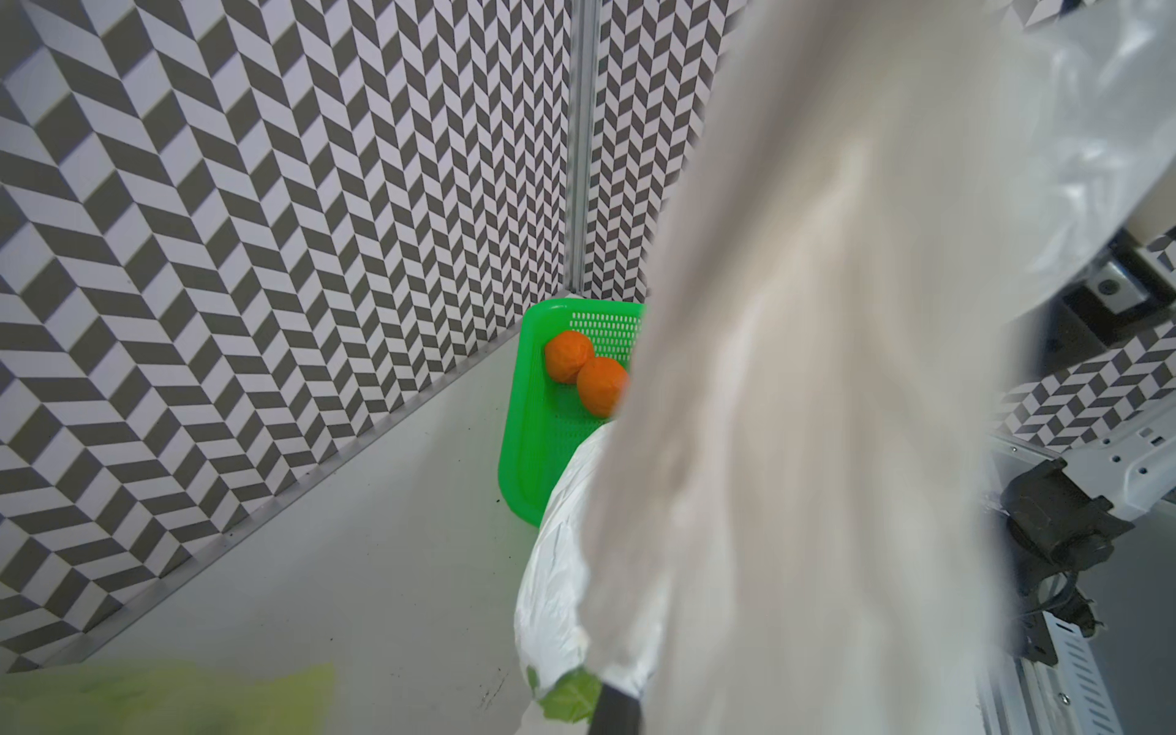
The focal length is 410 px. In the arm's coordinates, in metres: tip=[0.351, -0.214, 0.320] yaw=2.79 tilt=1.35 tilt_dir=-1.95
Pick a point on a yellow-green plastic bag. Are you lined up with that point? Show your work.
Yellow-green plastic bag: pixel (160, 693)
Spot straight below the gripper: (625, 628)
Offset right in the picture ≈ -0.315 m
Offset up in the picture ≈ 0.063 m (as if seen from straight overhead; perspective puts the point's pixel below the landing spot)
Picture right, in the arm's axes = (cos(yaw), sin(yaw)) = (cos(2.79), sin(2.79)) = (-0.939, 0.344)
Picture up, in the arm's axes = (-sin(yaw), cos(yaw)) = (-0.344, -0.939)
Move = offset right × picture right + offset up × picture up = -0.315 × (-0.939, 0.344) + 0.063 × (-0.344, -0.939) = (0.274, -0.168) m
Target = tip + move = (0.351, -0.214) + (0.274, -0.168) = (0.625, -0.382) m
Distance to move = √(0.274² + (-0.168)²) = 0.321 m
Lined up (within 0.02 m)? 0.321 ≥ 0.02, so no
